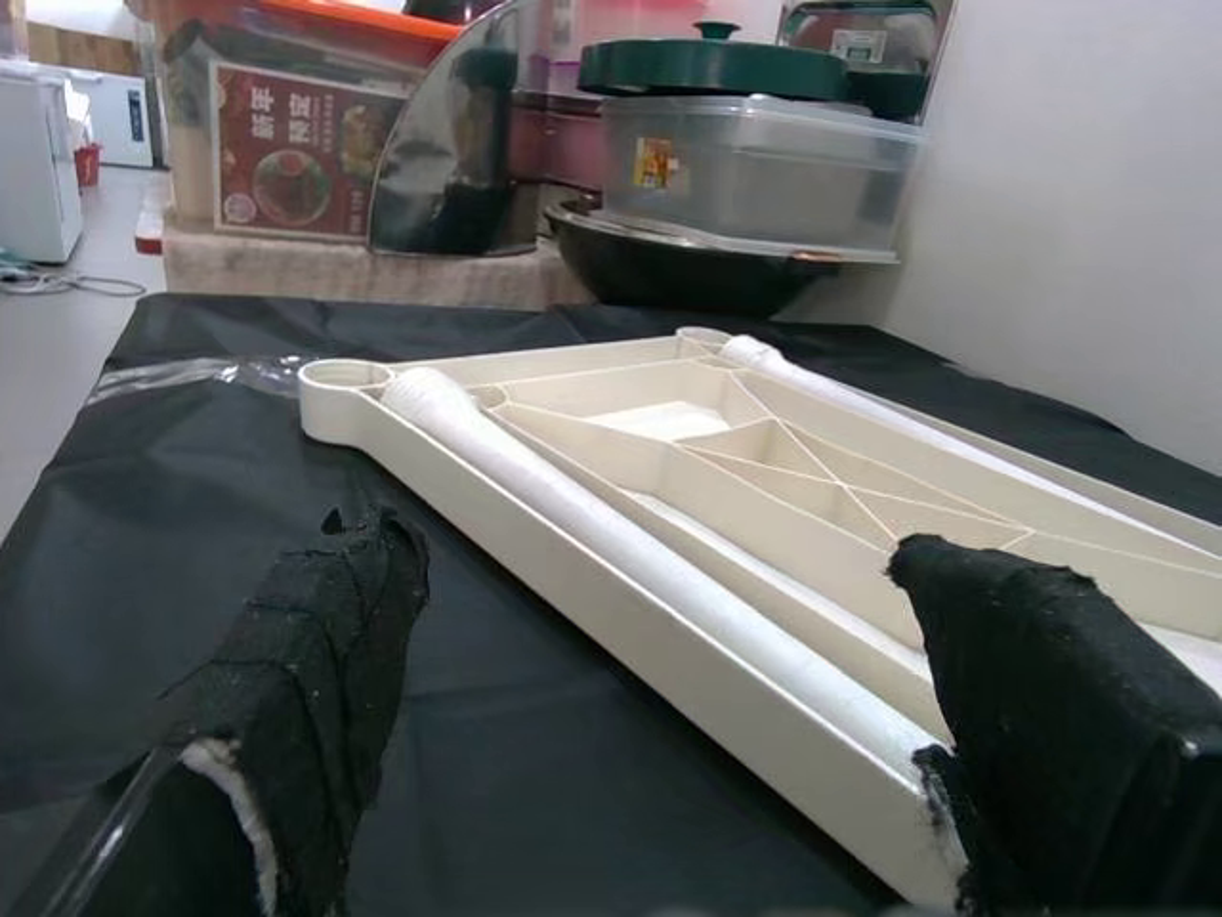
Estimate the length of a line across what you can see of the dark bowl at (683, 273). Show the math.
Physical size ≈ 26.7 cm
Endpoints: (560, 243), (792, 301)
Apparent size = √((792 - 560)² + (301 - 243)²) = 239 px
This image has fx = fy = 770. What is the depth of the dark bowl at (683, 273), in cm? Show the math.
Depth = focal length · physical size / apparent size = 770 · 26.7 / 239 = 86.0 cm
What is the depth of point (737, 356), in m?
0.587
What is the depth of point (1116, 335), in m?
0.690
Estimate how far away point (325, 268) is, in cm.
94.1
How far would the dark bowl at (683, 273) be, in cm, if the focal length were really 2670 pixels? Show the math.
Depth = focal length · physical size / apparent size = 2670 · 26.7 / 239 = 298.3 cm
